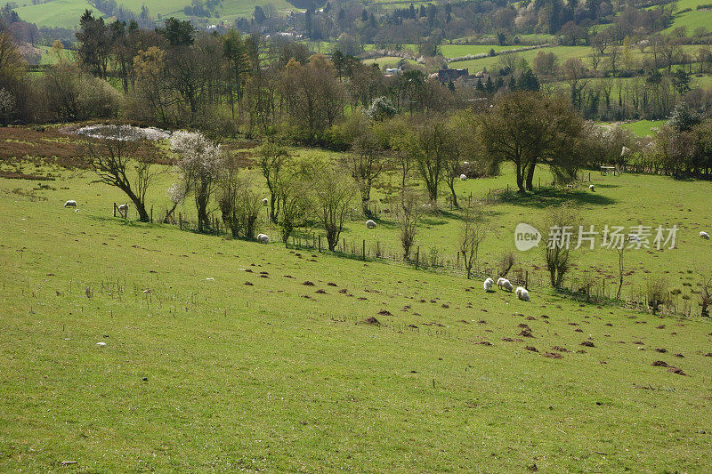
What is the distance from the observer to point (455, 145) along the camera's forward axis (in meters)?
72.4

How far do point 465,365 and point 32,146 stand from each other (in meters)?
80.7

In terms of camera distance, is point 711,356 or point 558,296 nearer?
point 711,356

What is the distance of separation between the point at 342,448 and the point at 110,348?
29.6ft

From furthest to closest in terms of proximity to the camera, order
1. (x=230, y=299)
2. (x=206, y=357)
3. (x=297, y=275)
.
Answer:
(x=297, y=275) > (x=230, y=299) > (x=206, y=357)

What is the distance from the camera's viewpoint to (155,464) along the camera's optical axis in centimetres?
1118

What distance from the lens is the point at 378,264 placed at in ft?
150

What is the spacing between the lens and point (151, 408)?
13562 millimetres

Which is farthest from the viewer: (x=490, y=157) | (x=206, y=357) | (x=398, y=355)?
(x=490, y=157)

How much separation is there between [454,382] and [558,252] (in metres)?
27.0

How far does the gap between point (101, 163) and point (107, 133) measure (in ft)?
13.0

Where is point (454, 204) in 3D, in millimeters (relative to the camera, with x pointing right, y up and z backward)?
(14623, 4764, -72750)

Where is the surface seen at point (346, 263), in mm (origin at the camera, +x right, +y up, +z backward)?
(-836, -2387, -43750)

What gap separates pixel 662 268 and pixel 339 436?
140 feet

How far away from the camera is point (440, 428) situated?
605 inches

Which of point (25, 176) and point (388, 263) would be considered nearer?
point (388, 263)

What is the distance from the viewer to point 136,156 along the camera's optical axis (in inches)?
2977

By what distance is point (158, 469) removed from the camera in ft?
36.3

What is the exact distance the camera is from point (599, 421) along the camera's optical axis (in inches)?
679

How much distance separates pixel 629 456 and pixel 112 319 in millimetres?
19019

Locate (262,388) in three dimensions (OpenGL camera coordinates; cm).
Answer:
(-309, -502, -1625)

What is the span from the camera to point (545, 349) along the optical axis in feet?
86.5

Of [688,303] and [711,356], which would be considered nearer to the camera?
[711,356]
